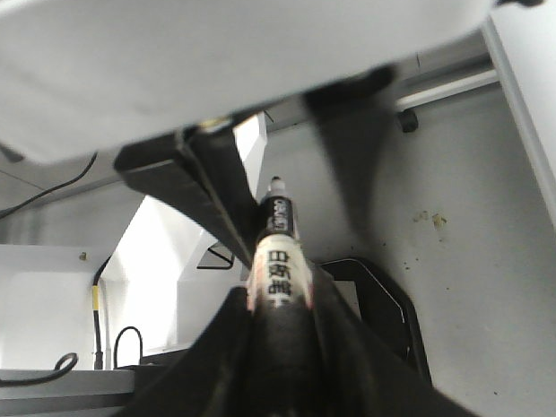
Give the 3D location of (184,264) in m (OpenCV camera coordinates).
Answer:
(-0.113, 0.067, 0.533)

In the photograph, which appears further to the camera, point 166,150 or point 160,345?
point 160,345

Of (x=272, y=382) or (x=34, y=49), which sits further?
(x=272, y=382)

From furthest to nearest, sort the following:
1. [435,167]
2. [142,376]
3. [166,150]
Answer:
[435,167] → [142,376] → [166,150]

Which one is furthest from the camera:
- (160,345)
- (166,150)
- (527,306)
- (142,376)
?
(527,306)

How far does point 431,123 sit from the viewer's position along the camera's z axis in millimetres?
1155

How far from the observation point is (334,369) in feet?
0.254

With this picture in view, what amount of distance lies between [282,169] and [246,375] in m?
1.216

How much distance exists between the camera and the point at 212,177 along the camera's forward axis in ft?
0.443

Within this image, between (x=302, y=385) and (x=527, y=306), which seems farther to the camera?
(x=527, y=306)

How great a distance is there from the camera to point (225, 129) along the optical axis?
0.440ft

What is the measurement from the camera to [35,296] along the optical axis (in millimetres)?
533

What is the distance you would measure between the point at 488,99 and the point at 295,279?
1157mm

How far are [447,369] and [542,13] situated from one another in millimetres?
770

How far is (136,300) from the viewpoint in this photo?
0.556 metres

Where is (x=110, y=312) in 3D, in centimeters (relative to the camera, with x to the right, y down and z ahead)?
(-21.3, 13.2, 56.7)

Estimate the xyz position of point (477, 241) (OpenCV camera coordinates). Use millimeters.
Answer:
(452, 75, 1010)

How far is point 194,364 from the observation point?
0.078m

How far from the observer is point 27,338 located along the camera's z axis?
51.8 centimetres

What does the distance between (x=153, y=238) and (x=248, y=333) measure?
47.5 centimetres

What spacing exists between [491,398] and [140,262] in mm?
771

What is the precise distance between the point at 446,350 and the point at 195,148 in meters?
0.982

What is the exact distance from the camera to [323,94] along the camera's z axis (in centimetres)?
11.8
